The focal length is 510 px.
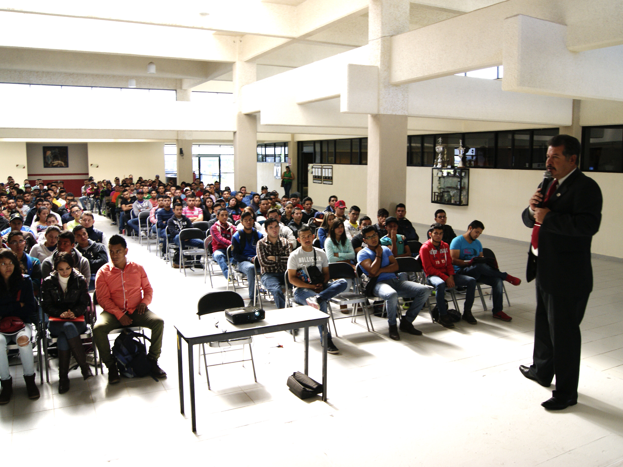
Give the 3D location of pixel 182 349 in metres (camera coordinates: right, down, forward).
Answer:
(-1.19, 1.06, 4.71)

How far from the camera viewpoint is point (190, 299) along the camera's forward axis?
760 cm

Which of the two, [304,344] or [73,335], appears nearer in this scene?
[73,335]

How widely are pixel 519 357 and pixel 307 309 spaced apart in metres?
2.40

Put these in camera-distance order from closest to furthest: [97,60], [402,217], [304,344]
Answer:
[304,344], [402,217], [97,60]

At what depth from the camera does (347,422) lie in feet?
13.2

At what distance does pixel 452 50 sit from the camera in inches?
282

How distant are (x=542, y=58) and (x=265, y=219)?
5770 mm

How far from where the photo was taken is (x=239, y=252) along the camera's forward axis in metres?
7.58

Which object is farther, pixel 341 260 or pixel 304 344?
pixel 341 260

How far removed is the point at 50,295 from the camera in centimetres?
473

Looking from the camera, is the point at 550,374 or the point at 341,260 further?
the point at 341,260

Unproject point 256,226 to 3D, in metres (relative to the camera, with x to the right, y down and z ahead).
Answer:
(-0.93, -0.12, 8.67)

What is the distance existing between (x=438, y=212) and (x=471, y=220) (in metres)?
6.86

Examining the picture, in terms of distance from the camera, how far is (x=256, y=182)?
15640mm

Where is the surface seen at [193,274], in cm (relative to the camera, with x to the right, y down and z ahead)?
(-214, 75, 928)

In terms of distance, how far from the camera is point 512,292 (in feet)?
26.5

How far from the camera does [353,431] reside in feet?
12.8

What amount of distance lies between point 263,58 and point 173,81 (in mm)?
7351

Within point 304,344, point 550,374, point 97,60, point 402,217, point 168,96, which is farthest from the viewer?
point 168,96

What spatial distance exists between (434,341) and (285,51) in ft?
39.4

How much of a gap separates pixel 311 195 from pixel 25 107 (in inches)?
459

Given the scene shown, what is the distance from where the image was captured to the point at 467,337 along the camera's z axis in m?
5.99
